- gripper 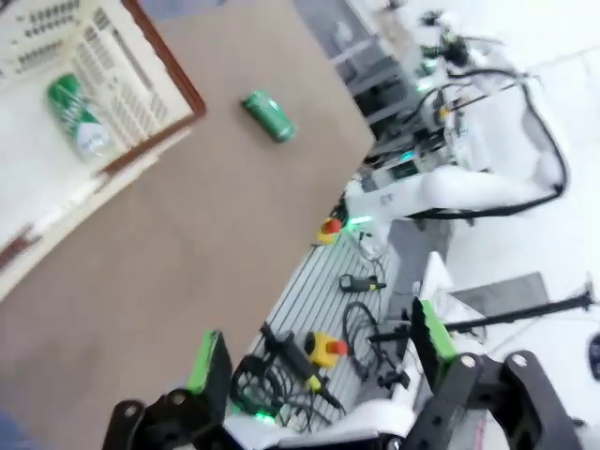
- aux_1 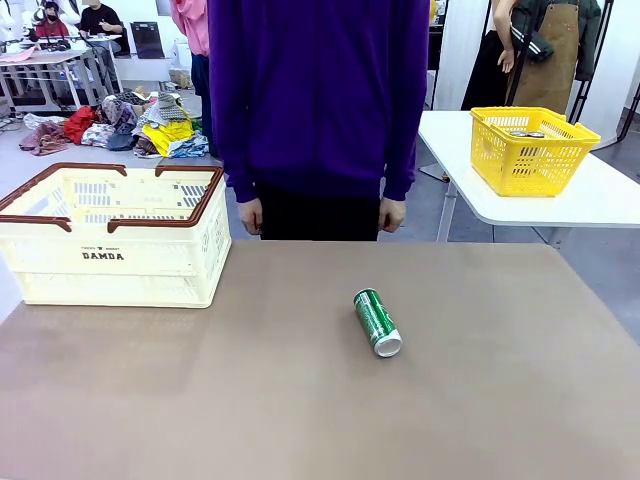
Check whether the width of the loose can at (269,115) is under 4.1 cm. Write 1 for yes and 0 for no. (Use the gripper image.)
0
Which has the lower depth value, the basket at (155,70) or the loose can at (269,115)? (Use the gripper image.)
The basket
